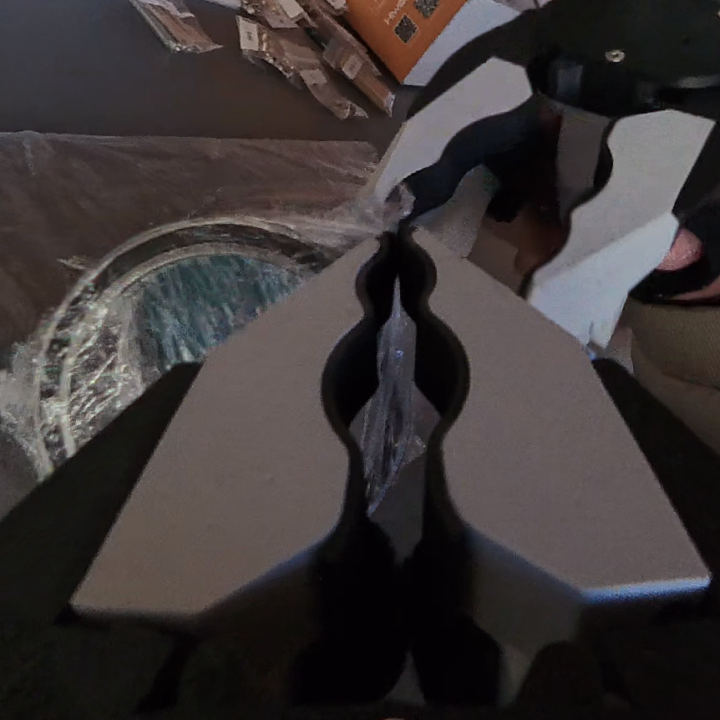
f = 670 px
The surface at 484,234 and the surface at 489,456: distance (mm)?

373 mm.

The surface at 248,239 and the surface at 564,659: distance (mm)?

125 mm.

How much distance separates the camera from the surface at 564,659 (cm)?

6 cm.

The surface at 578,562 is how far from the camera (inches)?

3 in.

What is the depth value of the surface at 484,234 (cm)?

43 cm.

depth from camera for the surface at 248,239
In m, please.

0.16 m.

